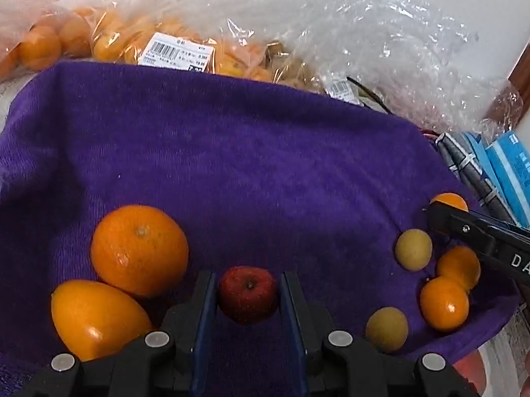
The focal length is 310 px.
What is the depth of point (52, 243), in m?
0.12
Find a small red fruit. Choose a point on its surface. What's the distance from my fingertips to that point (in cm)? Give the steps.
Where the fingertips would meet: pixel (246, 282), depth ≈ 13.1 cm
Small red fruit: pixel (247, 291), depth ≈ 11.2 cm
Forward = object depth - fingertip depth = 11.2 - 13.1 = -1.9 cm
Right of the fingertips ≈ 0.0 cm
Down from the fingertips ≈ -0.1 cm
Straight-line distance = √(forward² + right² + down²) = √((-1.9)² + 0.0² + (-0.1)²) = 1.9 cm
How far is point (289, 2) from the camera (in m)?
0.28
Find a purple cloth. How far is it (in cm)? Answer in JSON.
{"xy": [278, 179], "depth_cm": 20.7}
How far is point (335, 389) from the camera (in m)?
0.07
